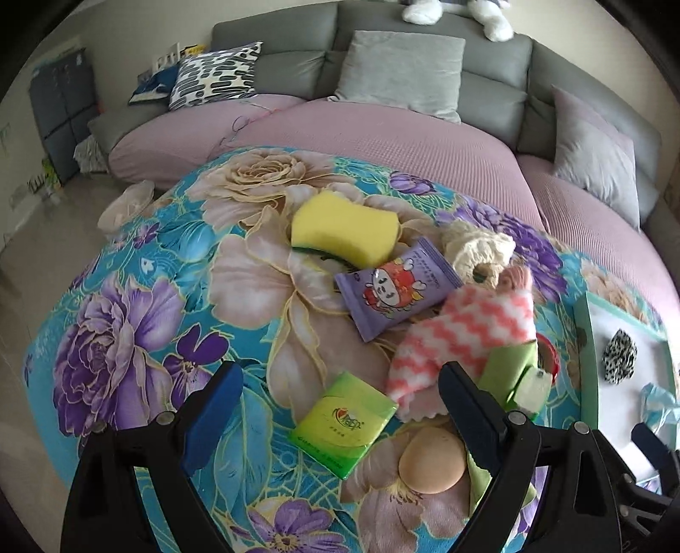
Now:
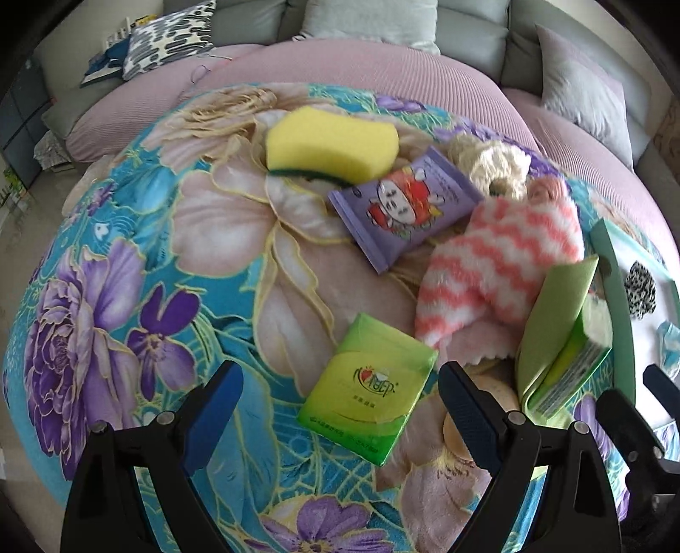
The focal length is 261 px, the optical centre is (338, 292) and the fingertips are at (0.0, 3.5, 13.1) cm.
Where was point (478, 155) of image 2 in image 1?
[463, 245]
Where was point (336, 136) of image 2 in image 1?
[347, 225]
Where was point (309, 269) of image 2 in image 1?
[314, 332]
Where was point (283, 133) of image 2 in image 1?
[305, 217]
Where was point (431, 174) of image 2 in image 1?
[418, 264]
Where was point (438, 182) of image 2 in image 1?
[423, 271]
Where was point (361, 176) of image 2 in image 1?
[362, 262]
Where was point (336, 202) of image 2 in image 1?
[340, 283]
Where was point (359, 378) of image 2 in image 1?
[336, 415]
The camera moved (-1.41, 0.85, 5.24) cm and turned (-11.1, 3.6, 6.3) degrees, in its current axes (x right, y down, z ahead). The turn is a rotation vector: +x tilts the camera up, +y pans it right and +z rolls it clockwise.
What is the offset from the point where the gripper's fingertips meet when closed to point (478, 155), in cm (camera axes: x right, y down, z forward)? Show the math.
In image 1: (463, 245)
Lens distortion: too large to triangulate
Depth by eye ~ 16.0 cm
Right of the camera ~ 10.7 cm
Down from the camera ~ -10.6 cm
Offset = (right, down, depth) - fingertips = (10.7, -10.6, 16.0) - (0.0, 3.5, 13.1) = (10.7, -14.1, 2.9) cm
Would closing now pinch that exact spot? no
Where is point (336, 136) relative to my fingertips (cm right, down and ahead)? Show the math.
In image 1: (347, 225)
Lens distortion: too large to triangulate
Depth by eye ~ 17.0 cm
Right of the camera ~ -0.2 cm
Down from the camera ~ -11.7 cm
Offset = (right, down, depth) - fingertips = (-0.2, -11.7, 17.0) - (0.0, 3.5, 13.1) = (-0.2, -15.2, 3.9) cm
Would closing now pinch that exact spot? no
